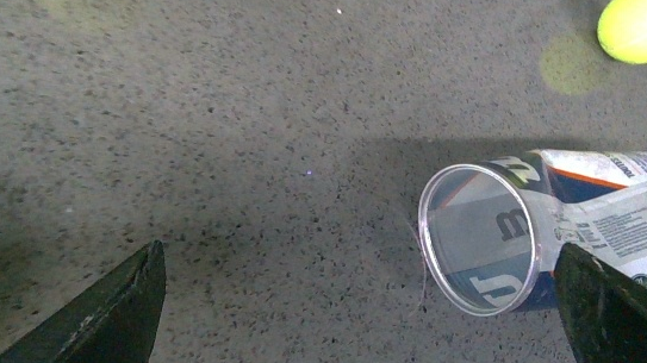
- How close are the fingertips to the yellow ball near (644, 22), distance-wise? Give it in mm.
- About 434 mm.
